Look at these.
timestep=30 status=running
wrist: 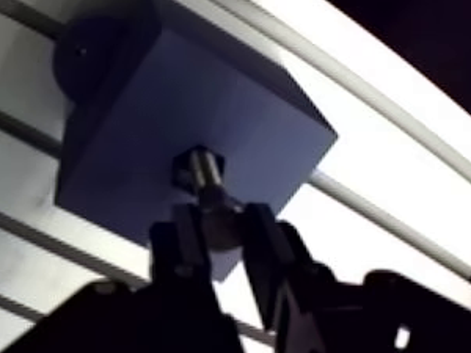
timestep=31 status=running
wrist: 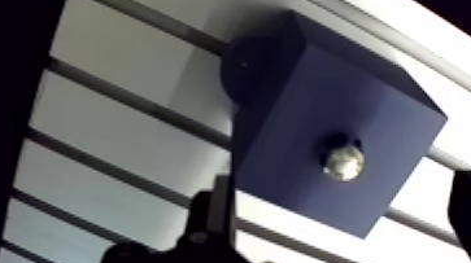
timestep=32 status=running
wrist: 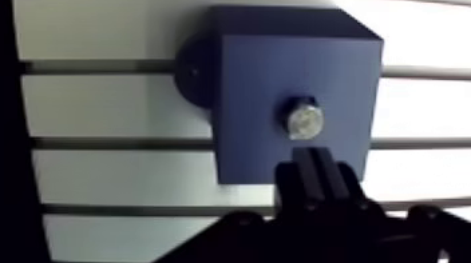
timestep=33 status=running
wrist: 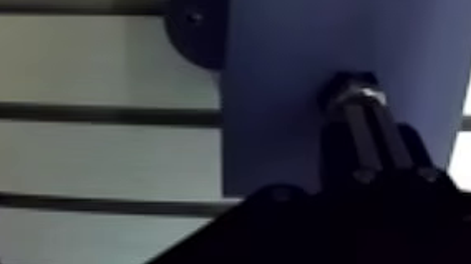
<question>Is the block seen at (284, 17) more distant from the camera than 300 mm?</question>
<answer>No</answer>
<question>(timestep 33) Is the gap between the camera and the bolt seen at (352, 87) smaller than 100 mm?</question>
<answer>No</answer>
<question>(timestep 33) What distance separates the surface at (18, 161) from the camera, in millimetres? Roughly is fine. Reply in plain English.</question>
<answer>From the lens, the surface at (18, 161) is about 281 mm away.</answer>
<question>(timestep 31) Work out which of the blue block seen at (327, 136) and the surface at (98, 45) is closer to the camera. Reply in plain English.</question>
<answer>Depth-wise, of the blue block seen at (327, 136) and the surface at (98, 45), the nearer is the blue block seen at (327, 136).</answer>
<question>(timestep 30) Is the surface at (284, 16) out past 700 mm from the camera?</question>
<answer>No</answer>
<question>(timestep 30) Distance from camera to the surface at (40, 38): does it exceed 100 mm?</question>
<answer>Yes</answer>
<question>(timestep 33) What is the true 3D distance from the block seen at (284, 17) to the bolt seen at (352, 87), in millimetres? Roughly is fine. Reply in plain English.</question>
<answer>distance from the block seen at (284, 17) to the bolt seen at (352, 87) is roughly 28 mm</answer>
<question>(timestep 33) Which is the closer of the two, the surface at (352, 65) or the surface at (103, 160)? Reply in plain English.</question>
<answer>Between the surface at (352, 65) and the surface at (103, 160), the one closer to the camera is the surface at (352, 65).</answer>
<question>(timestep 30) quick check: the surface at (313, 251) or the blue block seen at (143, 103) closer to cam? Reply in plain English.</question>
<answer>Looking at the surface at (313, 251) and the blue block seen at (143, 103), the camera sits closer to the blue block seen at (143, 103).</answer>
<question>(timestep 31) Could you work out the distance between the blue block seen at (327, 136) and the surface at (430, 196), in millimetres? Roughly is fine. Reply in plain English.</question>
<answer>distance from the blue block seen at (327, 136) to the surface at (430, 196) is roughly 136 mm</answer>
